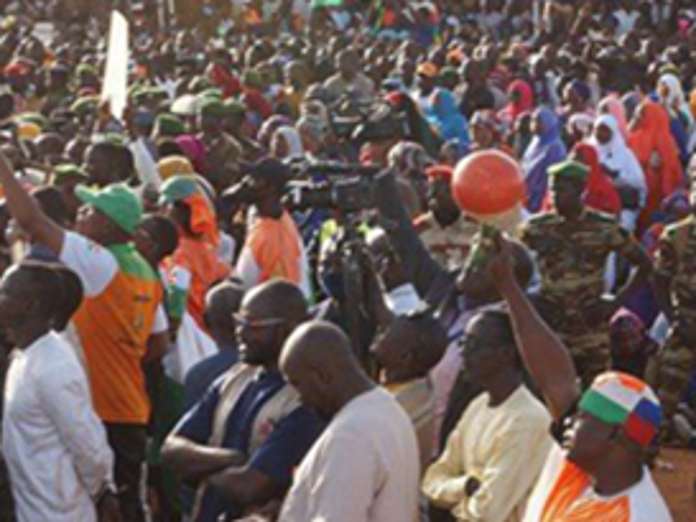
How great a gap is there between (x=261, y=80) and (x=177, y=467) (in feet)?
36.6

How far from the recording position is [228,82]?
54.2ft

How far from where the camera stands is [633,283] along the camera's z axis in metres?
9.86

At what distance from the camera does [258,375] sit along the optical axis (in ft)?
20.5

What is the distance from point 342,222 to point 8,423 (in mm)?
1136

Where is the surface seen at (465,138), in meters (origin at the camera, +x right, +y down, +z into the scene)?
(0.86, -0.90, 15.57)

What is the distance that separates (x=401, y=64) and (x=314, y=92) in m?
3.22

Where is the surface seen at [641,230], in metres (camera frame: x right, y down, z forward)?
(1.97, -0.21, 14.26)

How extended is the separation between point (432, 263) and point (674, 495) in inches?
128

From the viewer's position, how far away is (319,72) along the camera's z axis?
18026 mm

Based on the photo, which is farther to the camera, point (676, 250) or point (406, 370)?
point (676, 250)

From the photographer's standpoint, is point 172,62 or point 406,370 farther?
point 172,62

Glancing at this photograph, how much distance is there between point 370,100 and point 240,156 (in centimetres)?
121

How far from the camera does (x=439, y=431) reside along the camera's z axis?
7.82 m

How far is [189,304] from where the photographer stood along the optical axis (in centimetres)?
930

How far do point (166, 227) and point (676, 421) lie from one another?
12.1ft

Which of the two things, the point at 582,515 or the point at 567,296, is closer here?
the point at 582,515

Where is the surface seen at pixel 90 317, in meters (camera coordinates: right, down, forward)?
(-0.91, 0.20, 7.71)

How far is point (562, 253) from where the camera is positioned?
9803mm

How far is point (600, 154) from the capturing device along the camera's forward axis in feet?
45.6

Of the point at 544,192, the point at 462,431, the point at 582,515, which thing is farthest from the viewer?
the point at 544,192

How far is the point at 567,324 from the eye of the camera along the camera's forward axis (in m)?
9.68

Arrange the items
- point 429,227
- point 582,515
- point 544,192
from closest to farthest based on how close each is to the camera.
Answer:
point 582,515 < point 429,227 < point 544,192
